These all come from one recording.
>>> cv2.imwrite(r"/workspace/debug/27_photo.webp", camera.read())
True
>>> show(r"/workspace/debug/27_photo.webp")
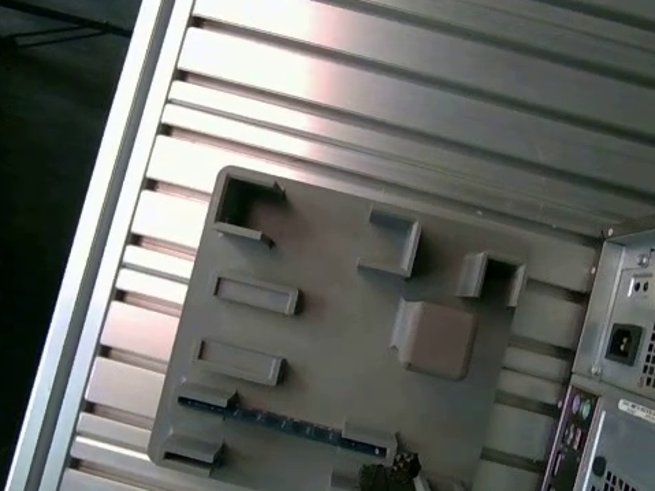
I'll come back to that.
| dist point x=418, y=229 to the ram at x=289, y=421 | 150 millimeters |
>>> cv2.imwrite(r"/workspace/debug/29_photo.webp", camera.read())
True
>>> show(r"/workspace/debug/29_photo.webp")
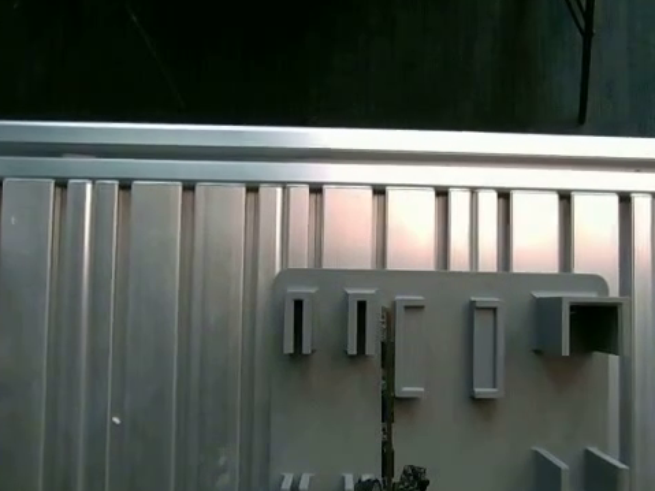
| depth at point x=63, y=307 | 336 millimeters |
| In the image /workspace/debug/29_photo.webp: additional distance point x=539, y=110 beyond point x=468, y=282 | 852 millimeters |
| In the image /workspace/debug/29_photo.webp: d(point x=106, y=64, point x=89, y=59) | 37 millimeters |
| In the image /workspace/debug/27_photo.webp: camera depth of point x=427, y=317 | 224 millimeters |
